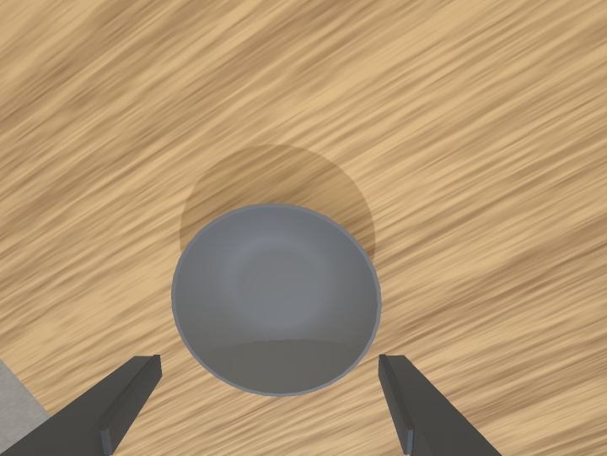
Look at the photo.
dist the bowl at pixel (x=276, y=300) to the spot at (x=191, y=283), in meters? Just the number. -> 0.07
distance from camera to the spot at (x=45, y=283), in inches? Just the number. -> 11
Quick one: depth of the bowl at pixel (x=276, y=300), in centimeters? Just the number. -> 28
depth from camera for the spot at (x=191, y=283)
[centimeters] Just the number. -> 25
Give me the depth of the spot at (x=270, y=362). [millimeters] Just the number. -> 276
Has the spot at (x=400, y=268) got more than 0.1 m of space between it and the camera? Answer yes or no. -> Yes
